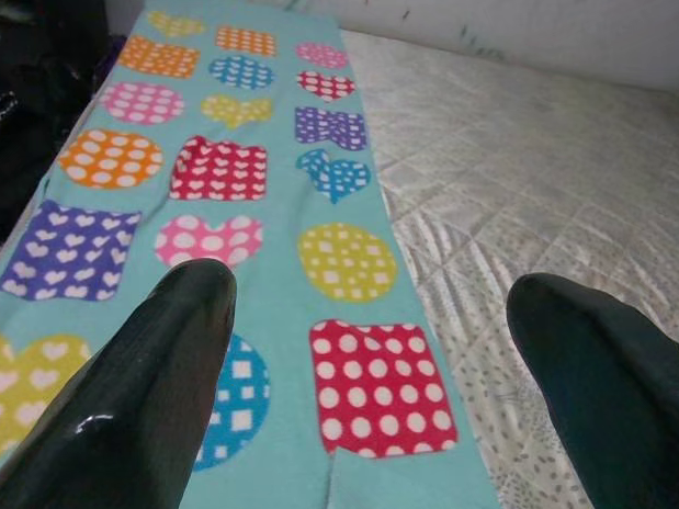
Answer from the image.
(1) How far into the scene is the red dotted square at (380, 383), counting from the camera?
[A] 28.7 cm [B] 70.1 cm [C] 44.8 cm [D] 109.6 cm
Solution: [C] 44.8 cm
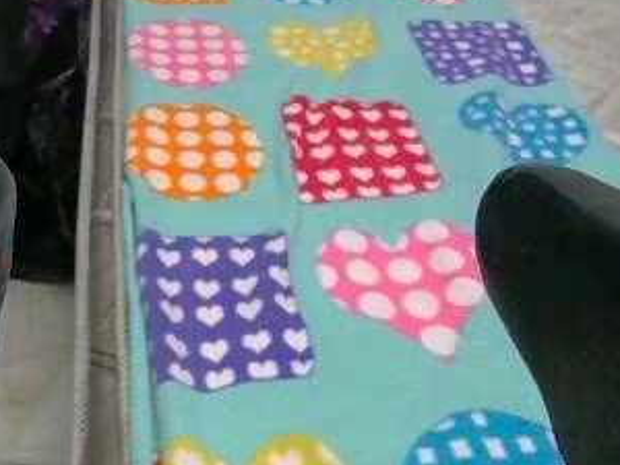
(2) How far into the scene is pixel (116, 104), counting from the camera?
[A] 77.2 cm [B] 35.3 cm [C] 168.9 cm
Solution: [A] 77.2 cm
